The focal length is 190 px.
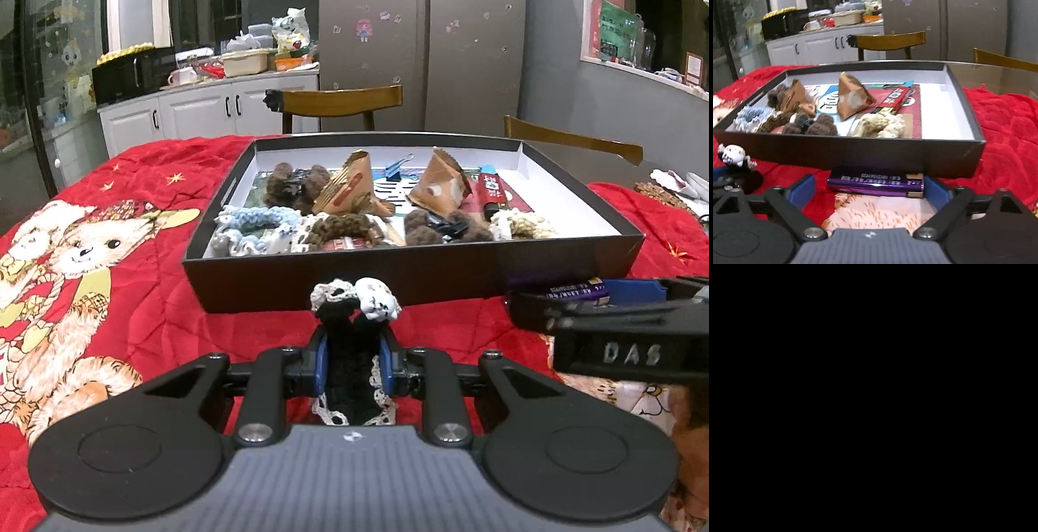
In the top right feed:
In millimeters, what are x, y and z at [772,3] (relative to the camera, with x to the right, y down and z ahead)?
(-1301, -1635, 1800)

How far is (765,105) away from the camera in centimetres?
31.2

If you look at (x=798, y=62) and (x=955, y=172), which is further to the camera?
(x=798, y=62)

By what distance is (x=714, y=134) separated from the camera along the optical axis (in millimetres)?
200

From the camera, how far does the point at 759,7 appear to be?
5.442ft

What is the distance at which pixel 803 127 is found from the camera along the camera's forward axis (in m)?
0.190

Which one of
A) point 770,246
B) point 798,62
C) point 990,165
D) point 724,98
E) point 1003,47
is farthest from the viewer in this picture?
point 798,62

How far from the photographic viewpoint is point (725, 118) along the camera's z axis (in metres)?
0.227

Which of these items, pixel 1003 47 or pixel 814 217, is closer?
pixel 814 217

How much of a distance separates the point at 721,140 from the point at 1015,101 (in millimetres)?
442

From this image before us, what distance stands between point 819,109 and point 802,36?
1.843m

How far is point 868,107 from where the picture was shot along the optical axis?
268 mm

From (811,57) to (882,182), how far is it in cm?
198.8

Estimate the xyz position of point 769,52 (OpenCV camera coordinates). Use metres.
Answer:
(-1.231, -0.921, 1.869)

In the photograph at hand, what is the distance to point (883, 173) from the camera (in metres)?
0.161

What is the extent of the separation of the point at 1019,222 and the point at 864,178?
12.3cm

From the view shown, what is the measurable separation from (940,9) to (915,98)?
119.4 cm

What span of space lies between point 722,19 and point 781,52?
0.824m

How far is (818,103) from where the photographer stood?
0.295 metres

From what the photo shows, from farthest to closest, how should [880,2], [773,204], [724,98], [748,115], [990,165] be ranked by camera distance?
[880,2], [724,98], [748,115], [990,165], [773,204]

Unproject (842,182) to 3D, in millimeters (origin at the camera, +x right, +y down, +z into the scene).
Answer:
(-27, 42, 155)

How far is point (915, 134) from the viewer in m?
0.208
